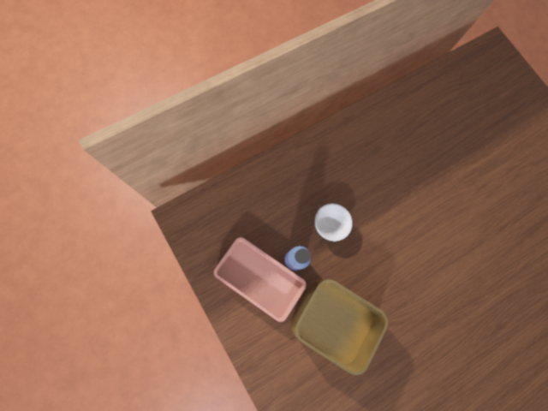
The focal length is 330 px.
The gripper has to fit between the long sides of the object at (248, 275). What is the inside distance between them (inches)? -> Approx. 3.7 inches.
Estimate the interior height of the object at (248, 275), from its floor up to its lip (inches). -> Approx. 1.2 inches.
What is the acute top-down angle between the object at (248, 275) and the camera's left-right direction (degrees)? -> Approx. 34°.
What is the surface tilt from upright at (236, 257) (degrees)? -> Approx. 90°.
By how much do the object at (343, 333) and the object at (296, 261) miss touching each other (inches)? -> Approx. 1.8 inches.
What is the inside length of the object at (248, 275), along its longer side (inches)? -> Approx. 7.1 inches.
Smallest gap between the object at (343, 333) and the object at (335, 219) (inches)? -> Approx. 3.6 inches.
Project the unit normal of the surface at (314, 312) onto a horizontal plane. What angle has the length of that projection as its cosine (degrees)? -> Approx. 90°.
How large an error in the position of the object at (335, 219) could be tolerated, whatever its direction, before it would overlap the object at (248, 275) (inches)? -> Approx. 4.3 inches.
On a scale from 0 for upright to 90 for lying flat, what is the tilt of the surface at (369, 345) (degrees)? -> Approx. 0°.
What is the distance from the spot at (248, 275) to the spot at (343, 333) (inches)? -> Approx. 10.1 inches.
